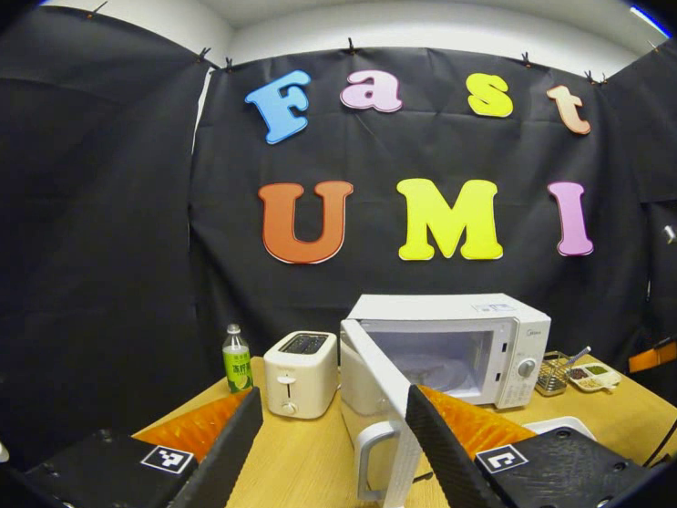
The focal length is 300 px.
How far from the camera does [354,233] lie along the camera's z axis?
0.87 metres

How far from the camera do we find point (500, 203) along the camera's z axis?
0.81 meters

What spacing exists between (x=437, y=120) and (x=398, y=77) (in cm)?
24.8

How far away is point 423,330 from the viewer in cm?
47.2

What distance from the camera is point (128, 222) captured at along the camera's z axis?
2.209 feet

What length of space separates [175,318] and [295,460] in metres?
0.65

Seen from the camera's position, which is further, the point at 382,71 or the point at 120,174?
the point at 382,71

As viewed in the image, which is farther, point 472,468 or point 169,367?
point 169,367

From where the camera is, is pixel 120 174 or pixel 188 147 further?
pixel 188 147

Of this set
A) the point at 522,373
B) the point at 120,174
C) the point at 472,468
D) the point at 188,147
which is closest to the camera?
the point at 472,468

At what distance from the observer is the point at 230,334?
0.55 meters

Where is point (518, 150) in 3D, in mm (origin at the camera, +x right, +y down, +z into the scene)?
(613, -409, 800)

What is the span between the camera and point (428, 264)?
83.4cm

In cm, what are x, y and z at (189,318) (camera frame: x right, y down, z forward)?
(-49.0, 23.6, 84.3)

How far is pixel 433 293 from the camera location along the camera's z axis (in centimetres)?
82.8

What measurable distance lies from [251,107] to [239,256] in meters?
0.64

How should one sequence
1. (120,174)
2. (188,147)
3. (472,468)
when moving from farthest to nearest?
(188,147) → (120,174) → (472,468)

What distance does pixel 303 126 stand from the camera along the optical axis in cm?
90.0

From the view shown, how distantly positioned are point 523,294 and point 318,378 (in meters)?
0.69

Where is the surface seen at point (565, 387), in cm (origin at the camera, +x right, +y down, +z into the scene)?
(52.7, 34.4, 45.3)

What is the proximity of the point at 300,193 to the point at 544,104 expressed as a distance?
1.02 m

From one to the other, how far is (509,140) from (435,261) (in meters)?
0.56

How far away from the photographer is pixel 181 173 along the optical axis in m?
0.84
